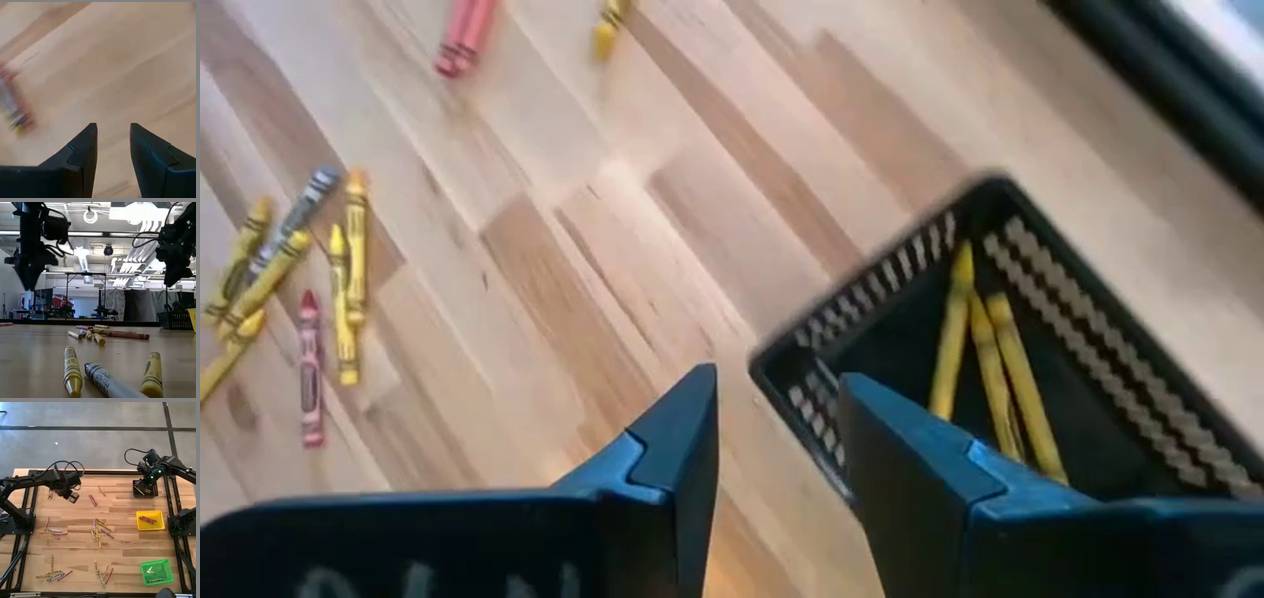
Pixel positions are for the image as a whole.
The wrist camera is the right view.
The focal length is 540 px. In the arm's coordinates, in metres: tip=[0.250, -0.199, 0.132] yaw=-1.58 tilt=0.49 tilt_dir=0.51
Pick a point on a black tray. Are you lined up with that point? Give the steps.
Black tray: at (847, 339)
Going straight down, the gripper lands at: (846, 359)
Gap right in the image ~ 0.001 m
Gap up in the image ~ 0.009 m
Image right, in the arm's axes = (cos(yaw), sin(yaw)) = (cos(-1.58), sin(-1.58)) = (-0.009, -1.000)
Image up, in the arm's axes = (-sin(yaw), cos(yaw)) = (1.000, -0.009)
Move = gap right * image right + gap up * image up = 0.001 * (-0.009, -1.000) + 0.009 * (1.000, -0.009) = (0.009, -0.001) m
New position = tip + move = (0.250, -0.199) + (0.009, -0.001) = (0.259, -0.200) m
Distance to move = sqrt(0.009**2 + (-0.001)**2) = 0.009 m
Lined up (within 0.02 m)? 0.009 < 0.02, so yes
